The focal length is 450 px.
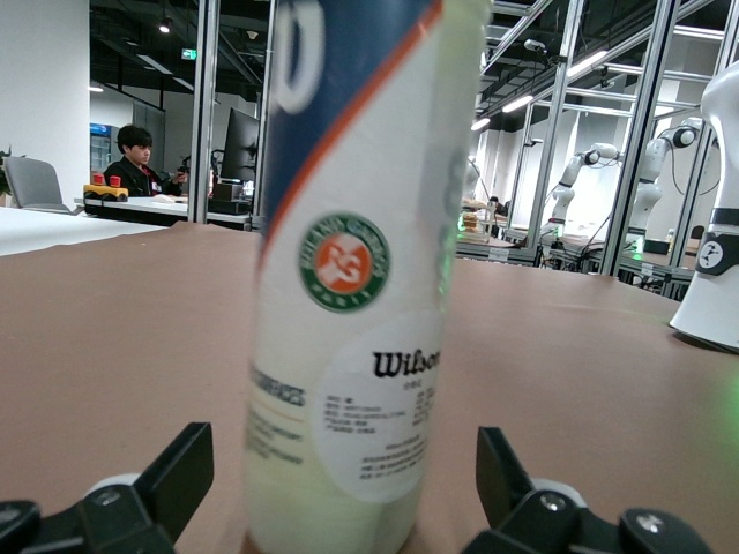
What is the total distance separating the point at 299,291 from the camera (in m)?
0.14

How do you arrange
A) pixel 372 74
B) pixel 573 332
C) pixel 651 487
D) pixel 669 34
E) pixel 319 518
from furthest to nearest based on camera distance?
pixel 669 34, pixel 573 332, pixel 651 487, pixel 319 518, pixel 372 74

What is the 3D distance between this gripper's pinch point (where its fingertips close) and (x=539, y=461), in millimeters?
160

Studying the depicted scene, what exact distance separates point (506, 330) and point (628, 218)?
0.97 meters

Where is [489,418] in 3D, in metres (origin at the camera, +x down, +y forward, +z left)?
(0.097, 0.318, -0.083)

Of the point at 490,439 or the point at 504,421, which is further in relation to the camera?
the point at 504,421

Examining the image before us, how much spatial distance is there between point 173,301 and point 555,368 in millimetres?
417

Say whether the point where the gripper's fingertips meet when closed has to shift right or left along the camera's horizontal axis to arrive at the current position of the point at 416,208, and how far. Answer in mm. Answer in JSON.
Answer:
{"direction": "right", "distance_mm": 24}

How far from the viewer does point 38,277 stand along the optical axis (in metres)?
0.54

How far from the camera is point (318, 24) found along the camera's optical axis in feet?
0.41

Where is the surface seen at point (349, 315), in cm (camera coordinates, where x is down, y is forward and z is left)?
(1.1, 14.2, 0.7)

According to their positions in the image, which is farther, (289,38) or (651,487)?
(651,487)

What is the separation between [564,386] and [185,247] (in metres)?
0.73

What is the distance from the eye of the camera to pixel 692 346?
588 mm

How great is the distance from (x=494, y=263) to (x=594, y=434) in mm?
937

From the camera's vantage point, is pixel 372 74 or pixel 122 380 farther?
pixel 122 380

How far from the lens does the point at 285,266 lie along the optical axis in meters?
0.14

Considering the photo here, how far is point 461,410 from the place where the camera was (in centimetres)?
32.6

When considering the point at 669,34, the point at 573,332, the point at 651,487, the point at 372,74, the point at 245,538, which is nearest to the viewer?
the point at 372,74

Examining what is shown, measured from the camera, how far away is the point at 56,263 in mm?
612

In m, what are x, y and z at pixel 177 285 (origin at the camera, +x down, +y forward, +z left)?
(0.005, 0.579, 0.254)

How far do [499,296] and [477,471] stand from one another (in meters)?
0.66

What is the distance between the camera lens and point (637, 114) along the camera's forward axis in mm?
1273

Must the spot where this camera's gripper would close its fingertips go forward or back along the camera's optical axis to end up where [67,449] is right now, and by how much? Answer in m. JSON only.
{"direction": "forward", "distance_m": 0.059}

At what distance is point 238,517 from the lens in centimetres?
19.3

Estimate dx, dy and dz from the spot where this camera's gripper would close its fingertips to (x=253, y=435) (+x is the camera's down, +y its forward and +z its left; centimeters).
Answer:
(-0.6, 0.0, 3.4)

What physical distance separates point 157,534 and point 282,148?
0.349 ft
